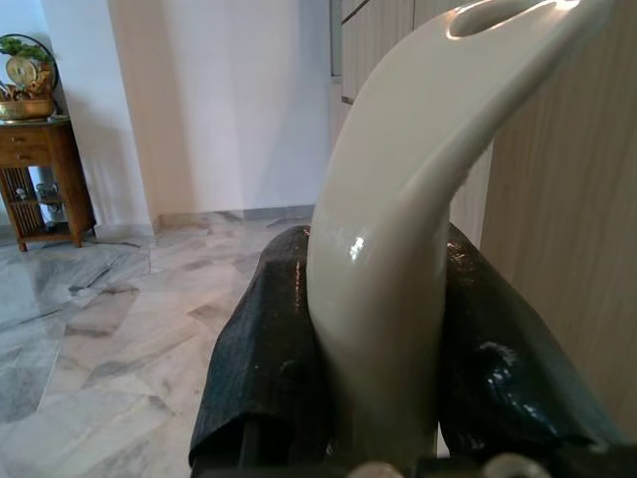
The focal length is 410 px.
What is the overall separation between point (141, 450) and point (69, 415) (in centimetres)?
26.5

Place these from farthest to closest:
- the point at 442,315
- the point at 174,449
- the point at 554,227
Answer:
1. the point at 174,449
2. the point at 554,227
3. the point at 442,315

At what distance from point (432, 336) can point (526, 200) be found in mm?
558

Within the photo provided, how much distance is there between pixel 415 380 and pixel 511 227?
0.560 metres

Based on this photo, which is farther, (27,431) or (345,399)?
(27,431)

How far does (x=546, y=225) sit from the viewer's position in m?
0.562

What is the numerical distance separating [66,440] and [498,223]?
111.5 centimetres

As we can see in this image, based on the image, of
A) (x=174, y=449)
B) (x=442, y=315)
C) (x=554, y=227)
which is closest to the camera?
(x=442, y=315)

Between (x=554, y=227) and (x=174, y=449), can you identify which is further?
(x=174, y=449)

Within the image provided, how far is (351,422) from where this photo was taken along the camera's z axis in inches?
2.49

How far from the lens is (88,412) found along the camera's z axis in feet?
3.565

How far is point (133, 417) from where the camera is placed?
41.99 inches

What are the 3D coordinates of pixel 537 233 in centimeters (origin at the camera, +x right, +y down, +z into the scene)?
(30.8, -0.8, 56.6)

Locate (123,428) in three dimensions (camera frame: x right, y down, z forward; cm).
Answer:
(-50.0, 48.4, 103.4)

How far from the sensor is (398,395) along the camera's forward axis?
2.43 inches

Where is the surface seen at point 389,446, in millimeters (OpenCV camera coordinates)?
(11, 32, 63)

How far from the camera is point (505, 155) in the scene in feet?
1.706

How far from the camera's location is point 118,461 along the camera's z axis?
3.104 feet

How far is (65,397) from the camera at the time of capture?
114.4 centimetres

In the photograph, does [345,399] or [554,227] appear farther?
[554,227]

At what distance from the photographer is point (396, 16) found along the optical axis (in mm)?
898

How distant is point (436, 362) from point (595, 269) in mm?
662

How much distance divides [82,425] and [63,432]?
0.042m
